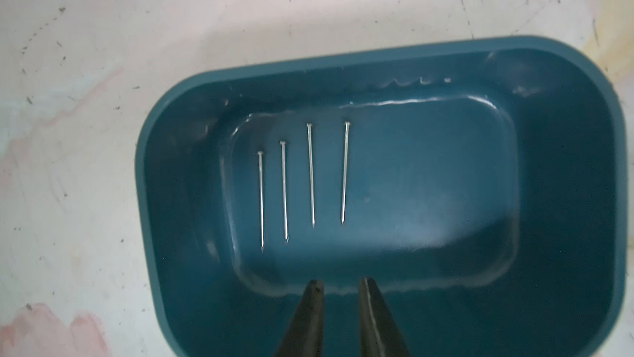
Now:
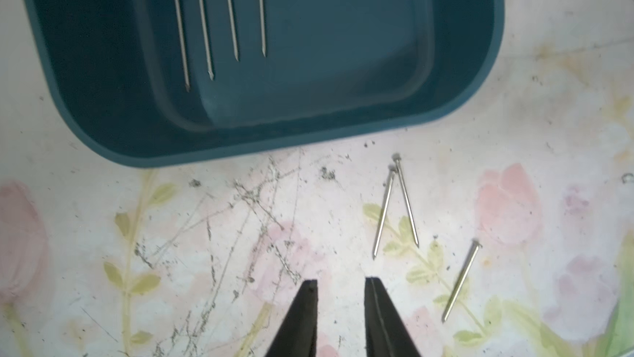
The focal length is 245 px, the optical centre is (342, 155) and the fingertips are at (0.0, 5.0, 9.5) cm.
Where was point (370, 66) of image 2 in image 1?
[448, 244]
